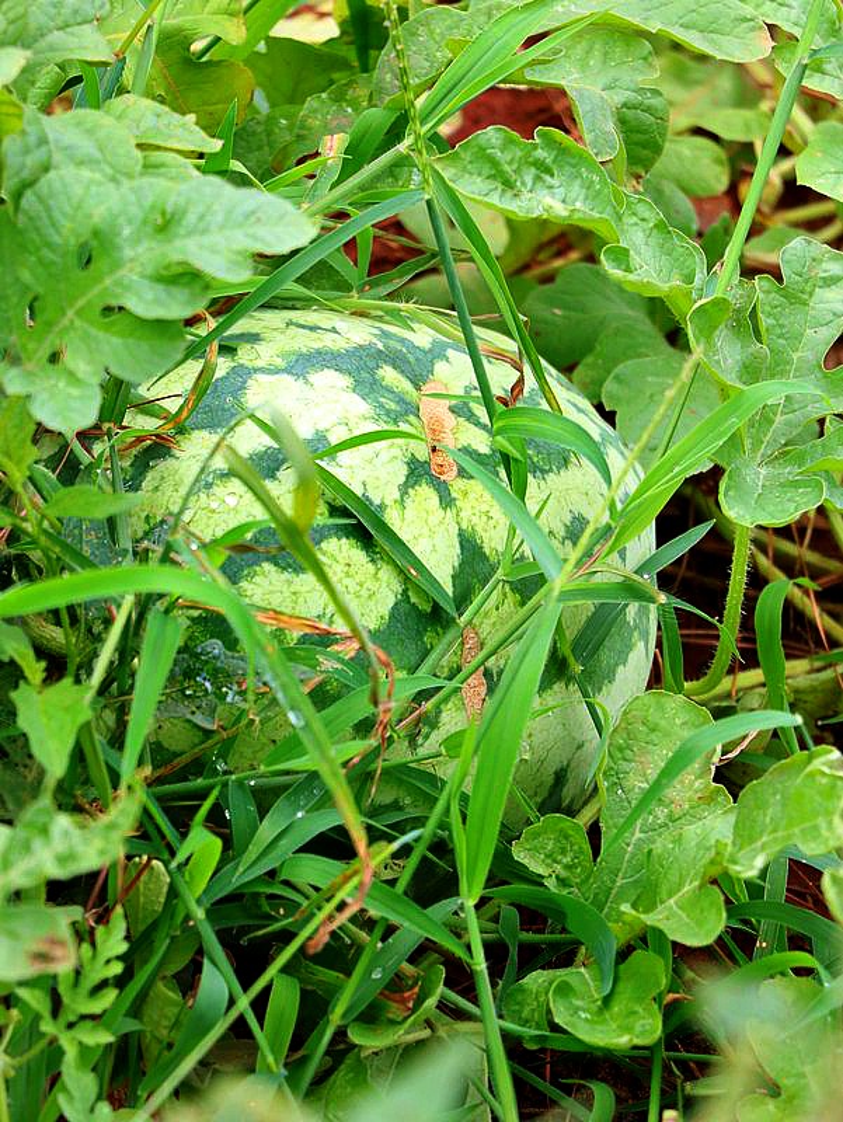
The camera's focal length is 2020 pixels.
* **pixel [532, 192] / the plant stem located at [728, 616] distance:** 22.0 centimetres
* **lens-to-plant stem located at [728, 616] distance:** 95.3 centimetres
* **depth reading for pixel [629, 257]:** 89.2 centimetres
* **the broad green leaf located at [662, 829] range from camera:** 83.1 centimetres
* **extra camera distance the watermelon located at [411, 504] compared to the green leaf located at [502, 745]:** 12.4 centimetres
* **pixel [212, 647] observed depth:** 83.3 centimetres
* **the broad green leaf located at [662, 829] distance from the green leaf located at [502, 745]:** 11.4 centimetres
